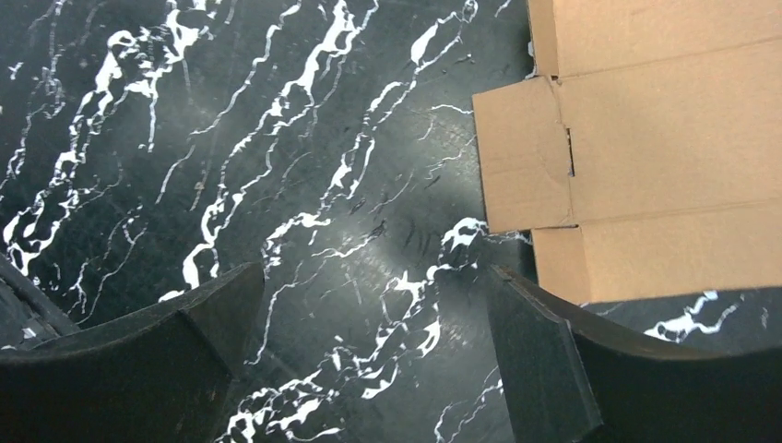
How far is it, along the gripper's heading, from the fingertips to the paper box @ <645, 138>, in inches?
4.3 inches.
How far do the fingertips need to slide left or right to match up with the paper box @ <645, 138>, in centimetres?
Right by 16.3 centimetres.
